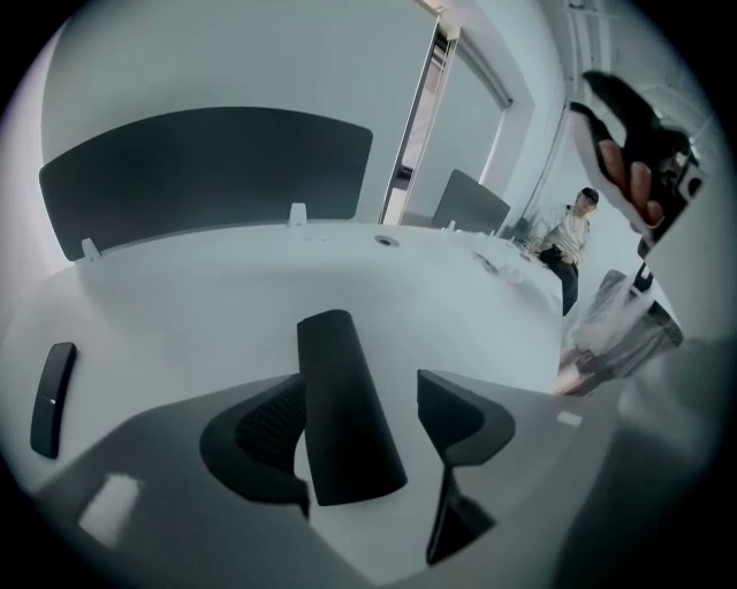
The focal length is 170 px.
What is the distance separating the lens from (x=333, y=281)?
10.77 inches

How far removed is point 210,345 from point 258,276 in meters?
0.125

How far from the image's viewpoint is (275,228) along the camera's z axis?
367 millimetres

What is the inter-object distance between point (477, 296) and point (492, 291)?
0.085 m

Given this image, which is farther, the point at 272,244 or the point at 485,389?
the point at 272,244

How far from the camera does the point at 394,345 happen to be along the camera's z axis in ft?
0.686

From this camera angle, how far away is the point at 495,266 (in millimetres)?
538

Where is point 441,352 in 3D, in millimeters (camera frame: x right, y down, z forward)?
(103, 82, 217)

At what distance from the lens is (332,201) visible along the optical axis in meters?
0.408

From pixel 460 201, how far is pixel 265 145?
715 millimetres

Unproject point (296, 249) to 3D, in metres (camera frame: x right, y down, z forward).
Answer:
(-0.134, -0.083, 0.320)

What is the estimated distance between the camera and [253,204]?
31.9 cm

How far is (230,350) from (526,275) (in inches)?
37.72

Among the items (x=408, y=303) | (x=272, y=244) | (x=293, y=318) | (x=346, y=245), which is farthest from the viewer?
(x=346, y=245)

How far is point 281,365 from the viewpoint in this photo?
156 millimetres

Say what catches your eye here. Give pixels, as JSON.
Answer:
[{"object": "black glasses case", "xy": [343, 392]}]

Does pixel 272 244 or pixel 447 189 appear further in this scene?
pixel 447 189

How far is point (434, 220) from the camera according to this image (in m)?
0.652
